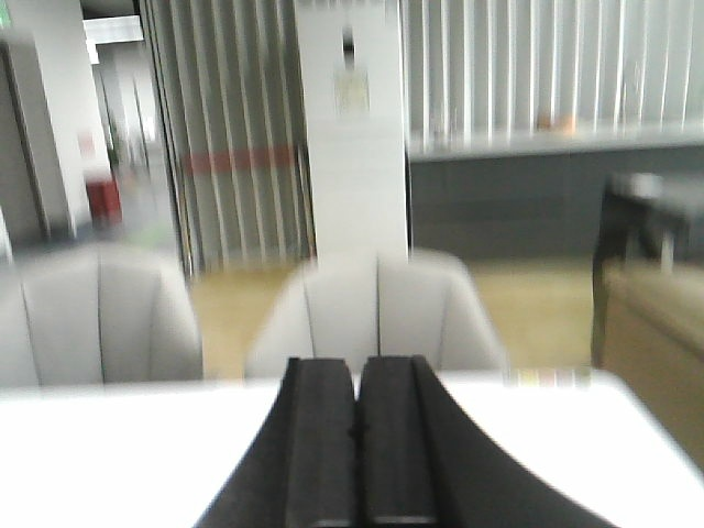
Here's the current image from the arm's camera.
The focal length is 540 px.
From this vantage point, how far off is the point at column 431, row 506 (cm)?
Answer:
7.7 centimetres, roughly.
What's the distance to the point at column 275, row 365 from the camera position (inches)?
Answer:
39.5 inches, roughly.
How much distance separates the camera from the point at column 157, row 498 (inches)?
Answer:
Depth: 26.7 inches.
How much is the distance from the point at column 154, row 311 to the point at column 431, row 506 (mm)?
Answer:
About 1171 millimetres apart.
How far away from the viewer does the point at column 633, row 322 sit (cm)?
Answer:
The point at column 633, row 322 sits about 149.8 centimetres away.
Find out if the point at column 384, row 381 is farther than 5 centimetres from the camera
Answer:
Yes.
